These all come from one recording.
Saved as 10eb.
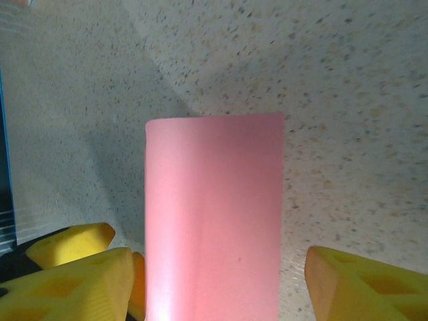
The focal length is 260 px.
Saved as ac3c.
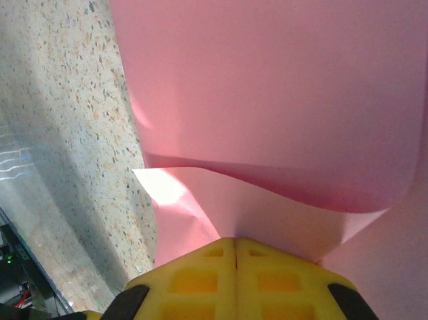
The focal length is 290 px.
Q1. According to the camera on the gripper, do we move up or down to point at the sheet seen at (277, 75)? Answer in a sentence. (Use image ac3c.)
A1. Move up in the image.

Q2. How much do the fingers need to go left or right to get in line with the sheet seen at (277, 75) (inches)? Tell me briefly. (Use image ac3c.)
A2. Should be 0.4 in to the right.

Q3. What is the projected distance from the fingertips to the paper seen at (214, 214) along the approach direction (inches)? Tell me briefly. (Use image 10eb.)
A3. Roughly 2.8 in.

